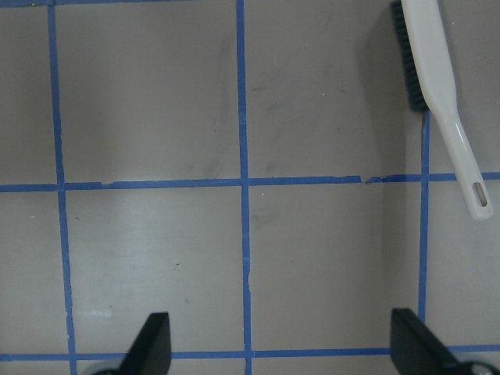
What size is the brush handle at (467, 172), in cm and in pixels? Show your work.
Physical size ≈ 12.2 cm
Edges: (447, 116), (484, 219)
Apparent size = √((484 − 447)² + (219 − 116)²) = 109 px
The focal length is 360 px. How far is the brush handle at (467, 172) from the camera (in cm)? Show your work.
Distance = focal length × physical size ÷ apparent size = 360 × 12.2 ÷ 109 = 40.3 cm
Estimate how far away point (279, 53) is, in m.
0.465
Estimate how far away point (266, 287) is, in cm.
49.3
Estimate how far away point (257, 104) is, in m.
0.471
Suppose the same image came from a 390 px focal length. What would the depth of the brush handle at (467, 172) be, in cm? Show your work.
Distance = focal length × physical size ÷ apparent size = 390 × 12.2 ÷ 109 = 43.7 cm
